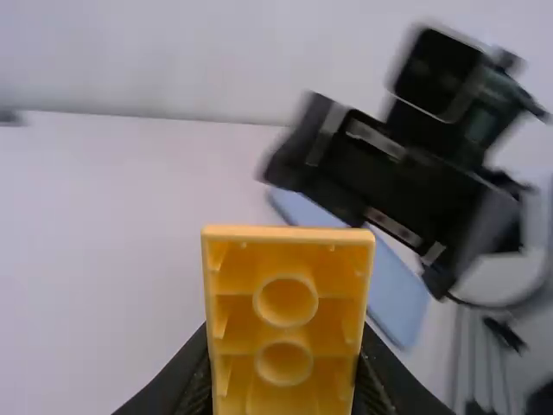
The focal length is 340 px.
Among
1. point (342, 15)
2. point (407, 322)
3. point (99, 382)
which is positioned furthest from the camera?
point (342, 15)

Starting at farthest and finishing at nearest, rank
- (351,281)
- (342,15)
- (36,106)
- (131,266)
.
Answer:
(342,15), (36,106), (131,266), (351,281)

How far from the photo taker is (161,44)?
496 millimetres

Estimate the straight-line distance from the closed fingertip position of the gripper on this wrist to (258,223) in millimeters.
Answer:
467

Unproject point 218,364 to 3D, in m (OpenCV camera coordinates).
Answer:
(-0.014, 0.034, 0.074)

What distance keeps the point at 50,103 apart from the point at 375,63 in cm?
88.4

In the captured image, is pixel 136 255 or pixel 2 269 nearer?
pixel 2 269

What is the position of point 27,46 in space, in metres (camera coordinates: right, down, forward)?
(-0.292, -0.187, 0.380)

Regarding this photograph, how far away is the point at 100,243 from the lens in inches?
13.79

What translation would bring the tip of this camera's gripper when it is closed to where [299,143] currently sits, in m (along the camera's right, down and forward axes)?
(0.008, -0.071, 0.092)

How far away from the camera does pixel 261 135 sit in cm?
81.7

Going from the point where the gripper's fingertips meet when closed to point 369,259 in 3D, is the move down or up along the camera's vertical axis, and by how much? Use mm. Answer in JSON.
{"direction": "up", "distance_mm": 25}

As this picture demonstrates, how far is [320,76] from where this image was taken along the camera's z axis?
875 mm

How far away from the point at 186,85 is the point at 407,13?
0.614m

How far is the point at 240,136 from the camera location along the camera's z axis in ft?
2.433

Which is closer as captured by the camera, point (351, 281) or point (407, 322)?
point (351, 281)

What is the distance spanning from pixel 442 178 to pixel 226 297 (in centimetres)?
17.5

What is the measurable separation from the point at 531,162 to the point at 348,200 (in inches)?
36.03

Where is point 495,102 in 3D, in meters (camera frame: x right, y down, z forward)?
(0.114, -0.059, 0.181)

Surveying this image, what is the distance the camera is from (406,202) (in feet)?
0.714

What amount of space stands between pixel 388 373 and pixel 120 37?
1.713ft

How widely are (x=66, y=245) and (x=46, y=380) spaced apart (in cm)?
12.7

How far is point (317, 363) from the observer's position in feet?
0.247

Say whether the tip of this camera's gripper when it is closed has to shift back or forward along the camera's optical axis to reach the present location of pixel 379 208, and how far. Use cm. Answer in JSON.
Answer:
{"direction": "forward", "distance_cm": 13.0}

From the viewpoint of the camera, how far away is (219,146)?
25.61 inches

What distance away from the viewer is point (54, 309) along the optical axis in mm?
281

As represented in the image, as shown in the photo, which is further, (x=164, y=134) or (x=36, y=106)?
(x=164, y=134)
